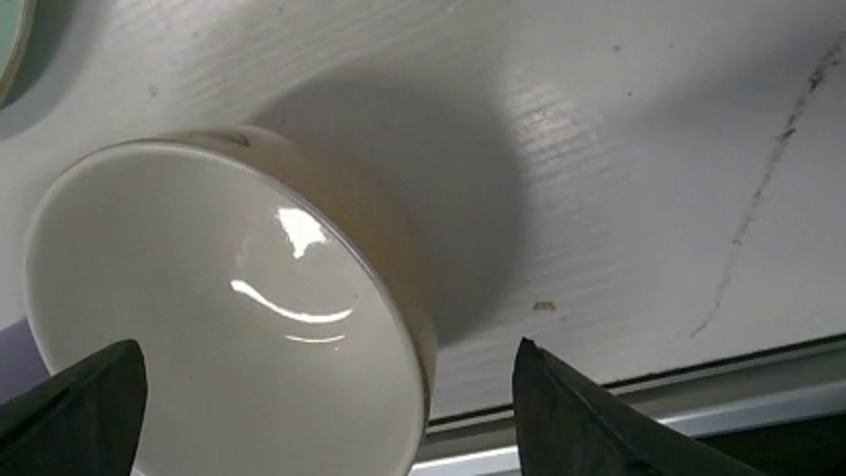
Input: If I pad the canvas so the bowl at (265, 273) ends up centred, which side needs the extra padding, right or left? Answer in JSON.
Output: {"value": "left"}
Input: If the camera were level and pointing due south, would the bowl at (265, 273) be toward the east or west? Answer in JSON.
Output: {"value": "east"}
